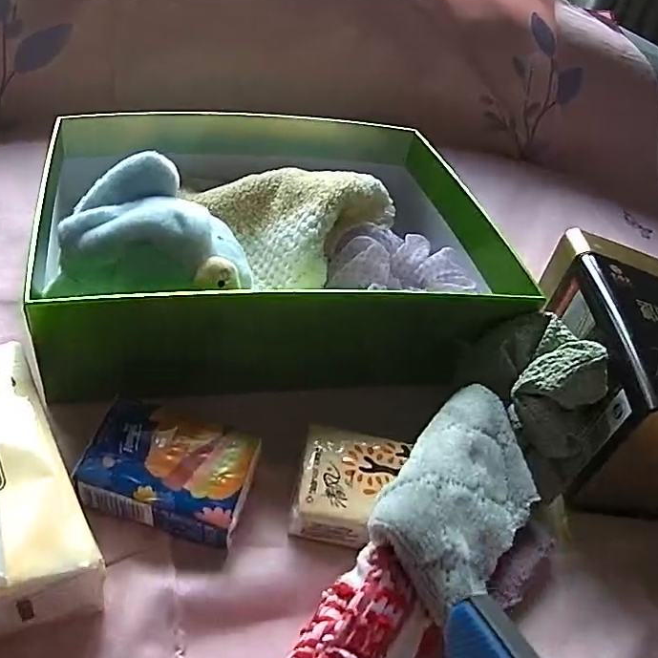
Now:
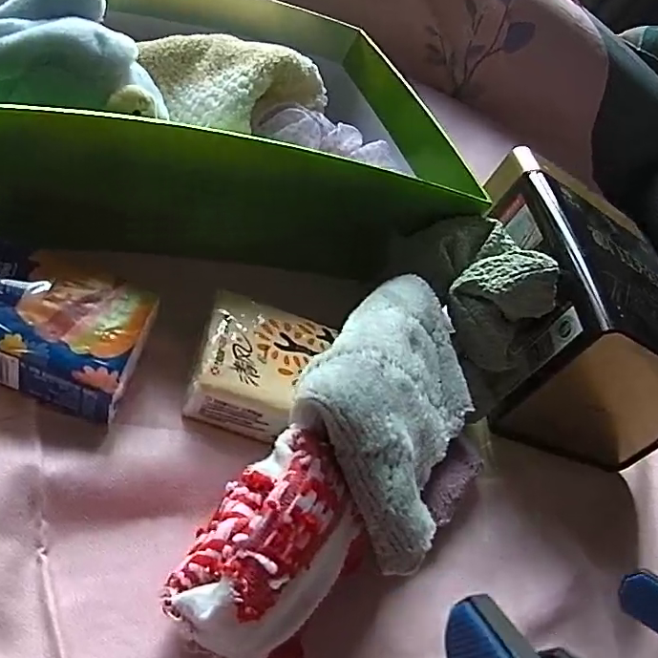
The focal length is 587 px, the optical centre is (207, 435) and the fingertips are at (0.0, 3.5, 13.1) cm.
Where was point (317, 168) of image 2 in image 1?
[386, 304]
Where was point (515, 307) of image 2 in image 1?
[570, 399]
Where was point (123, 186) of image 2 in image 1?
[221, 345]
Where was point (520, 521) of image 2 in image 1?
[596, 588]
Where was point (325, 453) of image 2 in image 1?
[394, 565]
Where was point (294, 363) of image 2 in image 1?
[376, 483]
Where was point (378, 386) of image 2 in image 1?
[434, 508]
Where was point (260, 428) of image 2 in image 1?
[351, 540]
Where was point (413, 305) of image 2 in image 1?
[475, 417]
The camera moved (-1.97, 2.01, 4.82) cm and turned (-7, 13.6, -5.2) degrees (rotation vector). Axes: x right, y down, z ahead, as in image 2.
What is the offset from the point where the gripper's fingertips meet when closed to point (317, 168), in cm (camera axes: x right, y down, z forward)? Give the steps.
Match in image 1: (386, 304)
Lens distortion: too large to triangulate
Depth: about 22.3 cm
Right of the camera: about 4.6 cm
Down from the camera: about -11.1 cm
From the fingertips = (right, down, depth) - fingertips = (4.6, -11.1, 22.3) - (0.0, 3.5, 13.1) = (4.6, -14.6, 9.2) cm
Would closing now pinch that exact spot? no
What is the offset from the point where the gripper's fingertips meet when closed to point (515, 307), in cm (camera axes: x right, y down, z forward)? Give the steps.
Match in image 1: (570, 399)
Lens distortion: too large to triangulate
Depth: about 23.3 cm
Right of the camera: about 13.8 cm
Down from the camera: about -5.7 cm
From the fingertips = (right, down, depth) - fingertips = (13.8, -5.7, 23.3) - (0.0, 3.5, 13.1) = (13.8, -9.2, 10.2) cm
Would closing now pinch that exact spot? no
